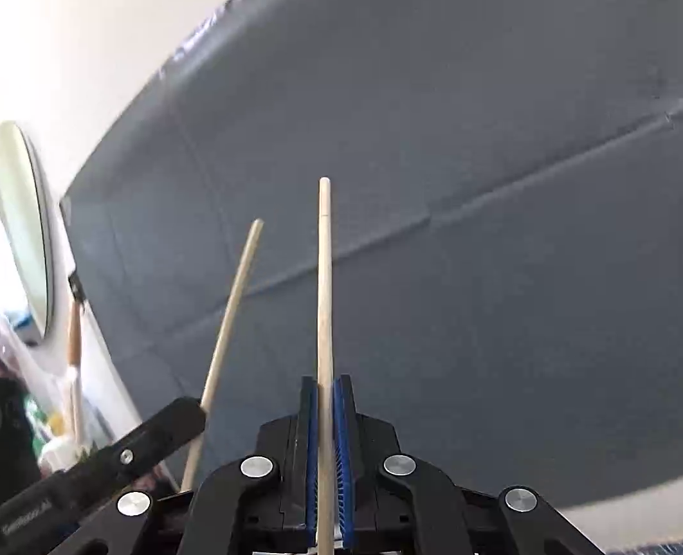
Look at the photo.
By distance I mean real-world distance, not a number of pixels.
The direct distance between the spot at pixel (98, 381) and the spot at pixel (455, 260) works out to 71.1 cm.
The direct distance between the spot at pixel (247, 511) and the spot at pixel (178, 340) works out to 45.8 cm.
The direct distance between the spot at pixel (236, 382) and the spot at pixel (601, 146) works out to 43.8 cm.
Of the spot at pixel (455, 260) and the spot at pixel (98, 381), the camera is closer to the spot at pixel (455, 260).
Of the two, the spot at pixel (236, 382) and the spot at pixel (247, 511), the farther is the spot at pixel (236, 382).
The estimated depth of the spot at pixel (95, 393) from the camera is 68.7 cm.
